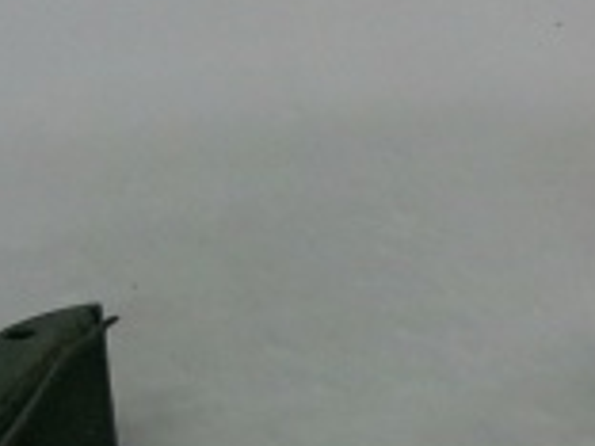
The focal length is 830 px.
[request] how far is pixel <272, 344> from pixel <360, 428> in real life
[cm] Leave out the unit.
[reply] 1.7
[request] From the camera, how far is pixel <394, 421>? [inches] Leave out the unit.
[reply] 4.2
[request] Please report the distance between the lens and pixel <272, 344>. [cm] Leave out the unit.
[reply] 11.2
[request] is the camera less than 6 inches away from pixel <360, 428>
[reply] yes
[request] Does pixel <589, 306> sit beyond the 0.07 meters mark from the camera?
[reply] yes
